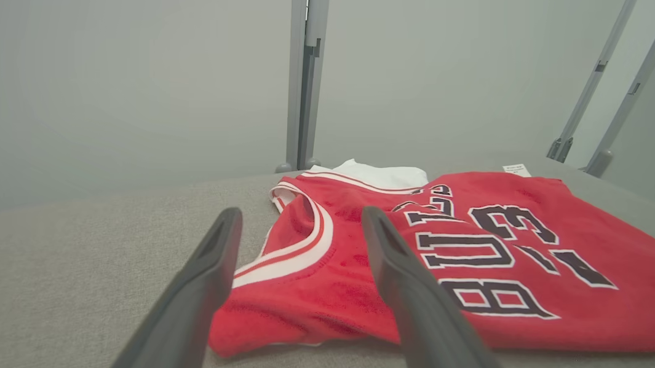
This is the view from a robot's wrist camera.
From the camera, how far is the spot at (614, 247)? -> 243 millimeters
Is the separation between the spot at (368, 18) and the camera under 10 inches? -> no
